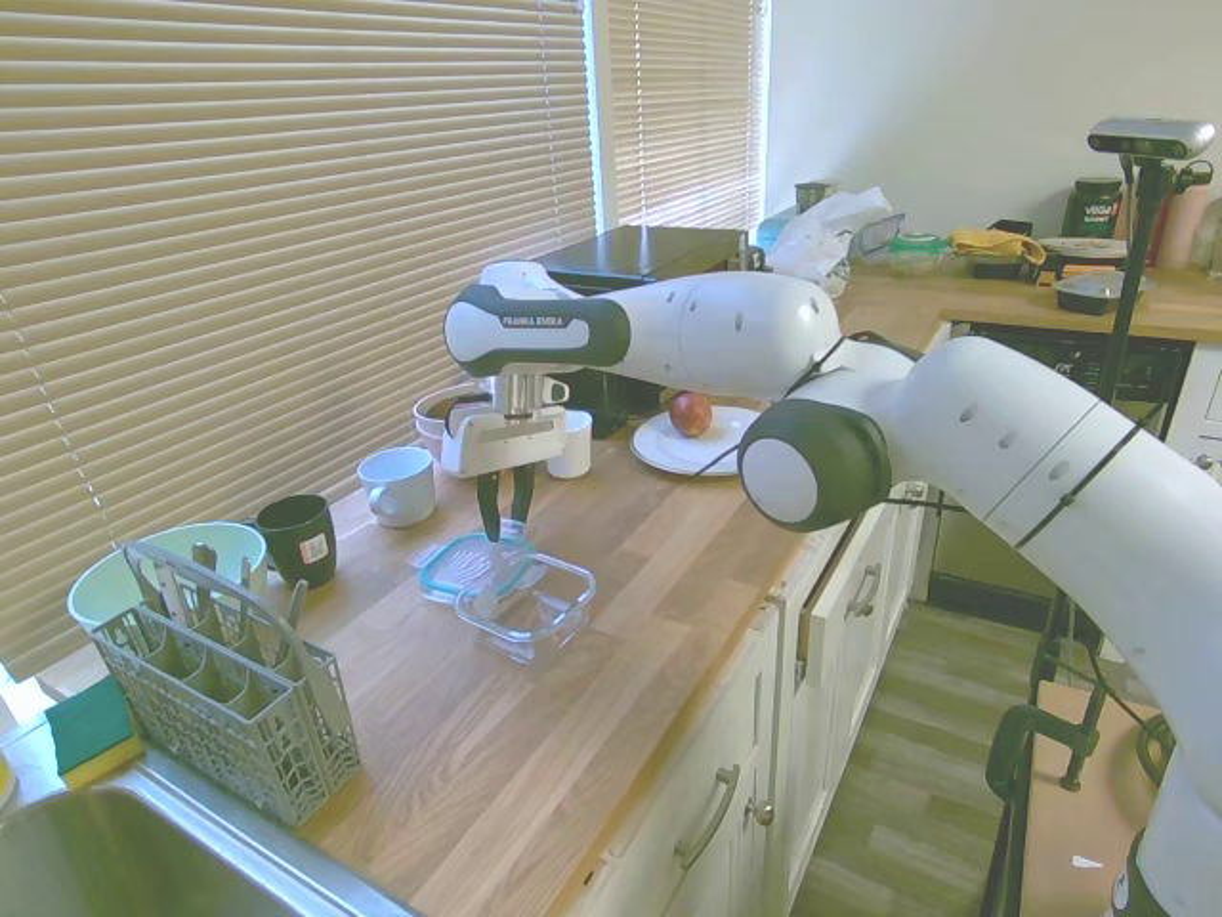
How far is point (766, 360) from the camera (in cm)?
60.6
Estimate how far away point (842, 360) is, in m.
0.601
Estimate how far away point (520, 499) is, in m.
1.006
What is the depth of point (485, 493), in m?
0.950
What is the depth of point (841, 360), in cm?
60.0
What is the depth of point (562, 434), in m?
1.024
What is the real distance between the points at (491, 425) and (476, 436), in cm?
2.5
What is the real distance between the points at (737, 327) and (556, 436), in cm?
44.7
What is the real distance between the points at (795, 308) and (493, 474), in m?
0.480
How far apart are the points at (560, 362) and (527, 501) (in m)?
0.333
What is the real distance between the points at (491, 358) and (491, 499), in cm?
23.9
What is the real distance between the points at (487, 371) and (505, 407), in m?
0.131
